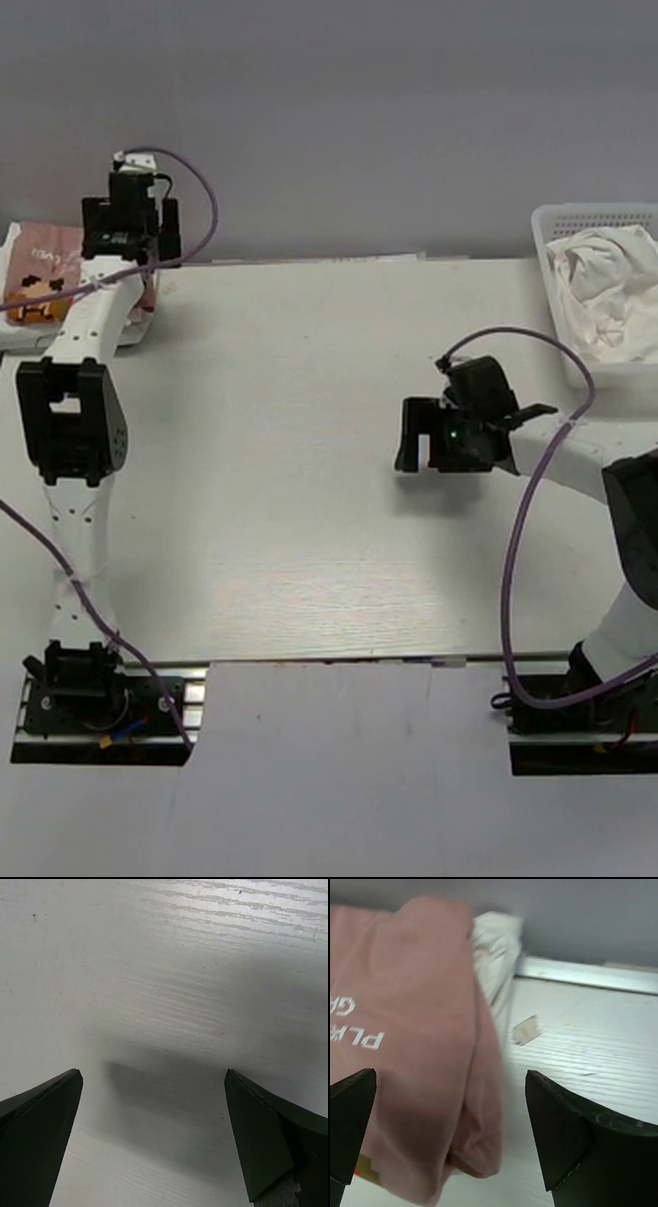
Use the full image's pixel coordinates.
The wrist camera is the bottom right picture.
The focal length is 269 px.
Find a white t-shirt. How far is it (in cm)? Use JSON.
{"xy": [496, 940], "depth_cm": 21.0}
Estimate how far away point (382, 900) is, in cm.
24.8
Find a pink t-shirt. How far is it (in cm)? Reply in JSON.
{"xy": [382, 995], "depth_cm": 18.8}
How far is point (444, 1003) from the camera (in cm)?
17.8
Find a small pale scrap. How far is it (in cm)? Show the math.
Location: (525, 1029)
Endpoints: (512, 1040), (537, 1024)
Apparent span = √((537 - 512)² + (1040 - 1024)²) = 30 px
Real span ≈ 2.9 cm
Depth = focal length × real span / apparent span = 269 × 2.9 / 30 = 26.0 cm
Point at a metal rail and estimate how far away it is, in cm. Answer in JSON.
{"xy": [600, 974], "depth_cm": 26.4}
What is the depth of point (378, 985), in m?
0.190
